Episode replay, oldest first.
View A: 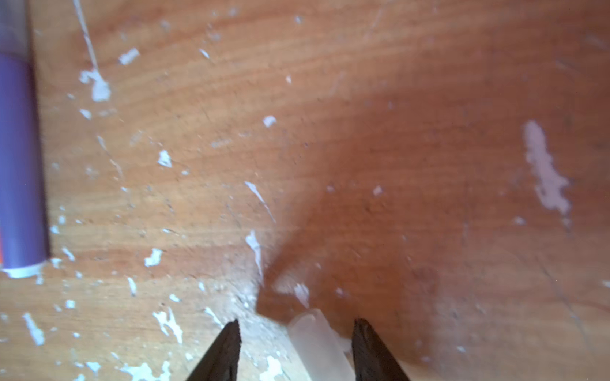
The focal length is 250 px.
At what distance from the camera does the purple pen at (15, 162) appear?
roughly 113 mm
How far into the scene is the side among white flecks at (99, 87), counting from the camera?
roughly 108 mm
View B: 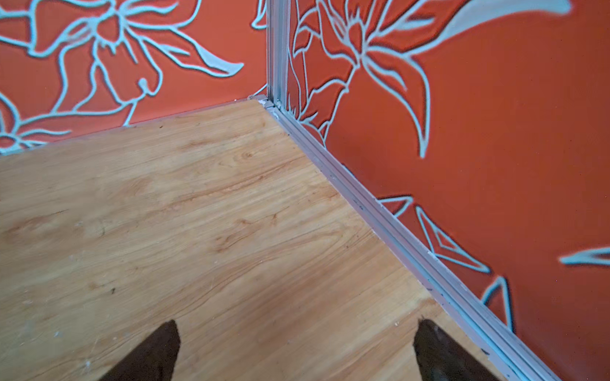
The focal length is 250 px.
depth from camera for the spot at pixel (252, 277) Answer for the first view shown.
roughly 104 mm
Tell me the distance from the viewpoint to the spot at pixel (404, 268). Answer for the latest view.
roughly 286 mm
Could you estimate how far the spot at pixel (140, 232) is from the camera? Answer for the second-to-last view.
roughly 113 mm
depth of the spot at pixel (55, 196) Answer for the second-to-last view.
roughly 122 mm
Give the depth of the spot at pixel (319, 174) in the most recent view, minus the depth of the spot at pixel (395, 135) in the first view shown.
290 mm
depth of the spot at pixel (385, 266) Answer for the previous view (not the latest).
roughly 92 mm
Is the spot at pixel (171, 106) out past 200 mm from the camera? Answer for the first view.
nope
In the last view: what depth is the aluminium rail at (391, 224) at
roughly 387 mm
